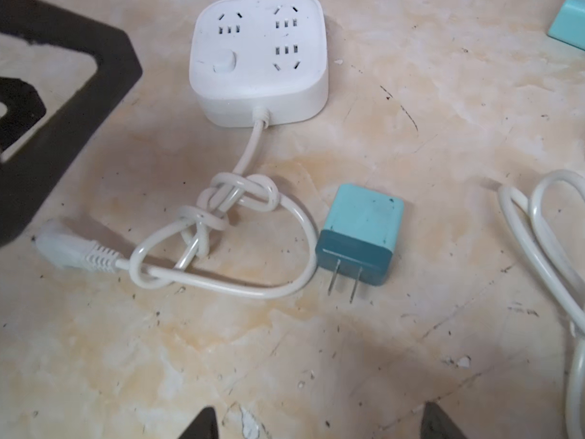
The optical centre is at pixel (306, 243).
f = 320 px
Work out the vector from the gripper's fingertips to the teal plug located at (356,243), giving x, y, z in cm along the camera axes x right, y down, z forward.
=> (2.3, -5.0, 7.9)
